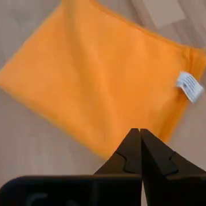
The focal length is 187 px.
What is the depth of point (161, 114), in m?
0.195
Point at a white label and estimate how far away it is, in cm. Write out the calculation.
Position in the image: (189, 86)
Endpoints: (179, 75), (198, 96)
Size in the image = sqrt((198 - 179)**2 + (96 - 75)**2) = 28 px
Real size ~ 3.1 cm
Depth = focal length * real size / size in the image = 187 * 3.1 / 28 = 20.7 cm
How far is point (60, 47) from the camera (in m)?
0.224
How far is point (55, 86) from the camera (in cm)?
21.0
